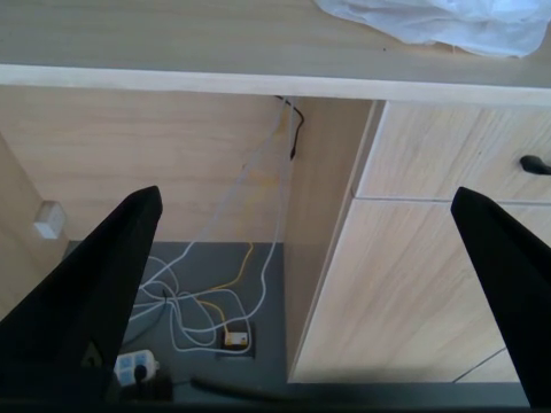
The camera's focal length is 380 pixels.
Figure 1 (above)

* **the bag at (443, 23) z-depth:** 32 cm
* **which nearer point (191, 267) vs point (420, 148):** Point (420, 148)
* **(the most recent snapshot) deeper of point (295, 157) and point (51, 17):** Point (295, 157)
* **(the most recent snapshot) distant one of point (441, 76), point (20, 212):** Point (20, 212)
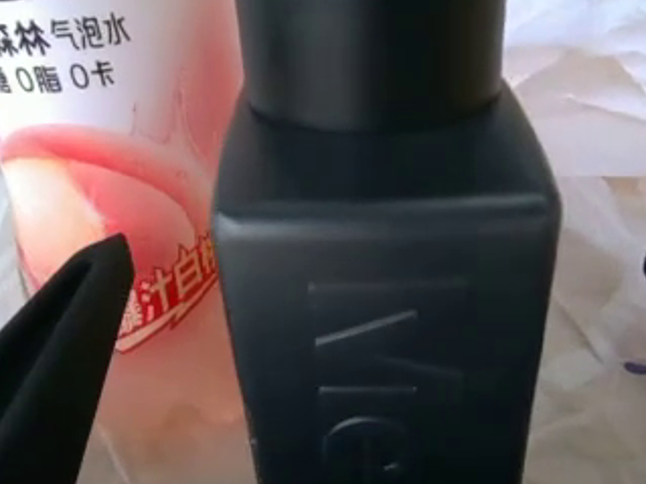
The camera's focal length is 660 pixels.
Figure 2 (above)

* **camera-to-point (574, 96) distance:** 24 cm
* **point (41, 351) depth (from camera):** 9 cm
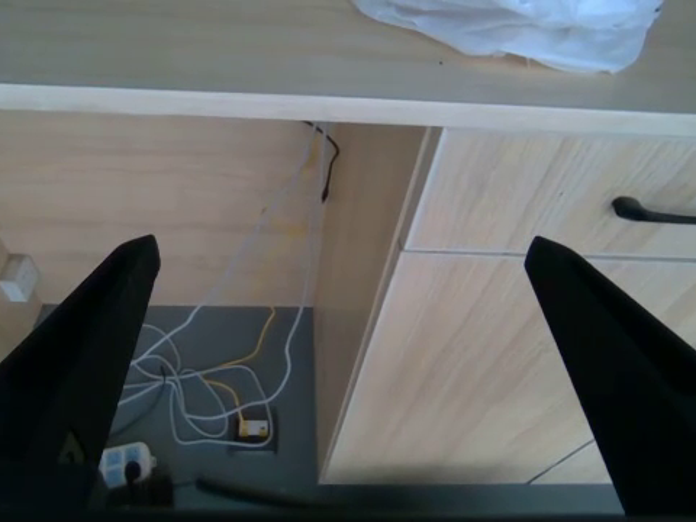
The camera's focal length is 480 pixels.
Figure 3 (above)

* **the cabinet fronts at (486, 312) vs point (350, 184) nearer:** The cabinet fronts at (486, 312)
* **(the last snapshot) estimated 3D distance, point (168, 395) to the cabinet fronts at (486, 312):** 88 cm
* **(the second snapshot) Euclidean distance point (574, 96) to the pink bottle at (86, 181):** 18 cm
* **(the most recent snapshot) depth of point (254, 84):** 30 cm
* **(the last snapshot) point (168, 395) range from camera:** 113 cm
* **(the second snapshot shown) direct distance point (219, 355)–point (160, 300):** 2 cm
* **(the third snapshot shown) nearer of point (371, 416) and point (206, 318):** Point (371, 416)
